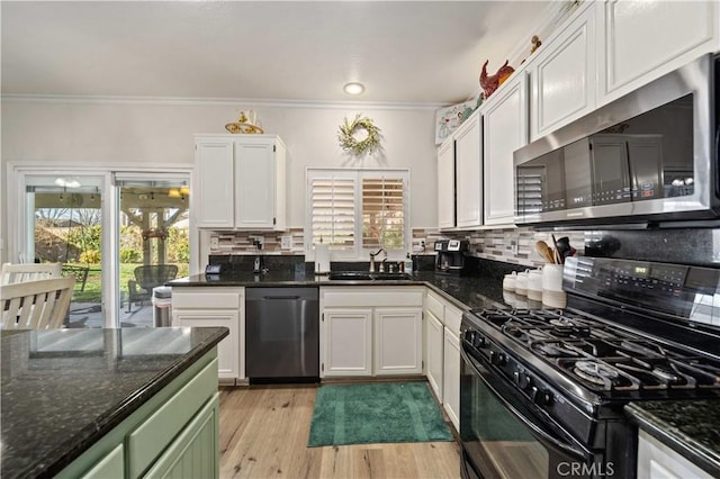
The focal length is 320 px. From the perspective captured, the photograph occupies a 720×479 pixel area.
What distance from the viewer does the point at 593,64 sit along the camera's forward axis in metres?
1.23

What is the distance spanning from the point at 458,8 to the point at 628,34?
1.17m

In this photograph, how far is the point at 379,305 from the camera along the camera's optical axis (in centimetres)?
264

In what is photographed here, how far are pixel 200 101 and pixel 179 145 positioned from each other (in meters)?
0.49

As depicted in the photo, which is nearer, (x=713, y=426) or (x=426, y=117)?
(x=713, y=426)

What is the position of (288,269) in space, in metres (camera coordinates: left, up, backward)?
(0.73, -0.31, -3.27)

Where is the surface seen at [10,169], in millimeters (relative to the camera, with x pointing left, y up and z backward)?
(3430, 690, -3129)

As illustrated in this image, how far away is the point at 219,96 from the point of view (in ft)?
10.3

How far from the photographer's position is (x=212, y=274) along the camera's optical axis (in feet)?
9.80

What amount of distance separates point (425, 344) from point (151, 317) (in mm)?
2732

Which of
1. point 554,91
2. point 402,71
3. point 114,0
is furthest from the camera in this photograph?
point 402,71

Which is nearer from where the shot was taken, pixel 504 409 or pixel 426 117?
pixel 504 409

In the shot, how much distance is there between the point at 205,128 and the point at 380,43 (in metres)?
1.98

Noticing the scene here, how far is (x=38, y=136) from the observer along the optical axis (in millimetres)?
3145

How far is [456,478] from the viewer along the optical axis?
5.50 ft

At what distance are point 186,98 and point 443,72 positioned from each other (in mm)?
2490

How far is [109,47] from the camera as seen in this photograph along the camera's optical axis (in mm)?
2348

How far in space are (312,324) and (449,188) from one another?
1679 millimetres

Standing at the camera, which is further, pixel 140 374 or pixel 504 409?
pixel 504 409

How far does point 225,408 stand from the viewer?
92.3 inches

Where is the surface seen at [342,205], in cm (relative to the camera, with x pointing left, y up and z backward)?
(18, 35, -327)

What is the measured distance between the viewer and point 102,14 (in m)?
2.00

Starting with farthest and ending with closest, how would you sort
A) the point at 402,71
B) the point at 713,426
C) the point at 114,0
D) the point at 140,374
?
the point at 402,71 > the point at 114,0 > the point at 140,374 > the point at 713,426
